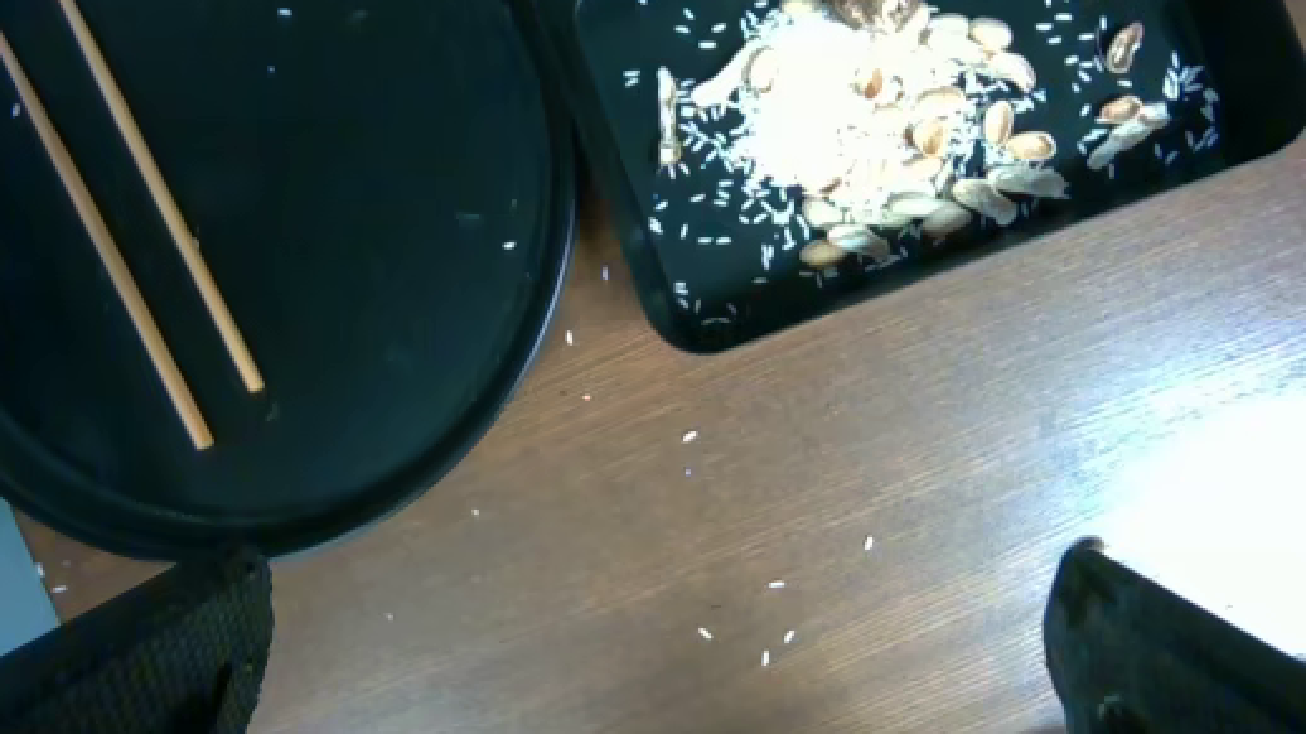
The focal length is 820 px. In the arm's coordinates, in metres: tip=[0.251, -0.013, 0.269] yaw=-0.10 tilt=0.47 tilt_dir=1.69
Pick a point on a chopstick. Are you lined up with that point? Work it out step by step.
Chopstick: at (81, 198)
Where the gripper would land: (724, 383)
Error right in the picture ≈ -0.320 m
Error up in the picture ≈ 0.088 m
Picture right, in the arm's axes = (cos(yaw), sin(yaw)) = (cos(-0.10), sin(-0.10)) = (0.995, -0.100)
Picture up, in the arm's axes = (-sin(yaw), cos(yaw)) = (0.100, 0.995)
Move = error right × picture right + error up × picture up = -0.320 × (0.995, -0.100) + 0.088 × (0.100, 0.995) = (-0.310, 0.120) m
Goal = tip + move = (0.251, -0.013) + (-0.310, 0.120) = (-0.059, 0.107) m
Length of the move = √((-0.310)² + 0.120²) = 0.332 m
Lined up (within 0.02 m)? 0.332 ≥ 0.02, so no
